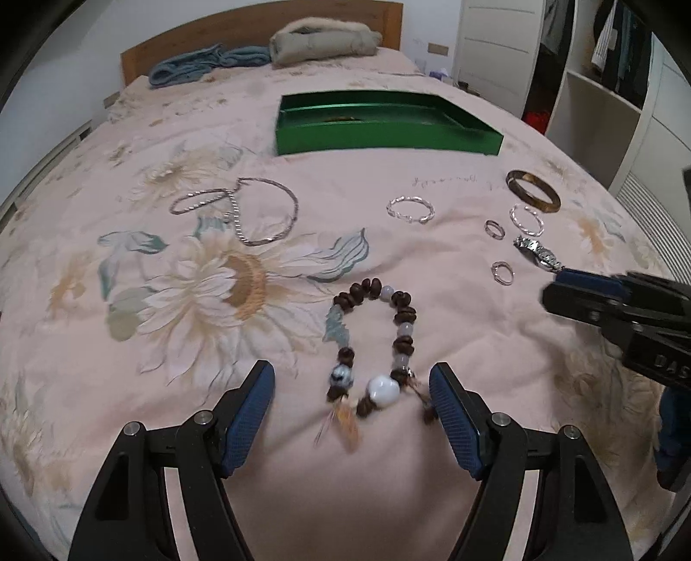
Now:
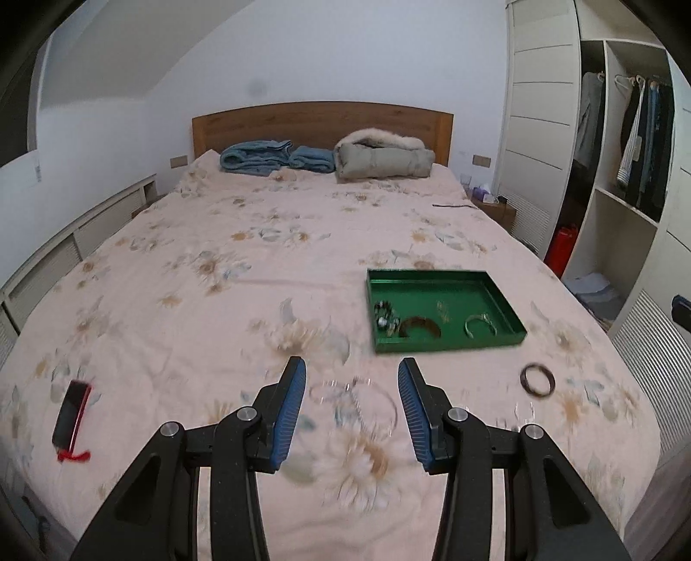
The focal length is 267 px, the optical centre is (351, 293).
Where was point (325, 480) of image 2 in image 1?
[152, 324]
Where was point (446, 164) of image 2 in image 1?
[397, 49]
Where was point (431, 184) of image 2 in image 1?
[378, 61]
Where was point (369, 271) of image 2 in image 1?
[284, 96]
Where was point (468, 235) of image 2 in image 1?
[418, 87]
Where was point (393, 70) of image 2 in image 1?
out of view
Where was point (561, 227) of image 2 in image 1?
[531, 112]
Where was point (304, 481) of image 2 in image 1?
[128, 333]
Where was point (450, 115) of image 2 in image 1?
[400, 4]
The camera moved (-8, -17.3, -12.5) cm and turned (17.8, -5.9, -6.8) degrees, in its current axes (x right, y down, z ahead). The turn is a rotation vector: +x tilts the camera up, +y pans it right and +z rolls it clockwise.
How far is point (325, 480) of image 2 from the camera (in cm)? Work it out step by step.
In image 1: (152, 324)
Lens distortion: too large to triangulate
Depth by eye ≈ 25.7 cm
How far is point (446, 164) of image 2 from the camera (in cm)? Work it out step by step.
In image 1: (397, 49)
Lens distortion: too large to triangulate
Depth by eye ≈ 166.2 cm
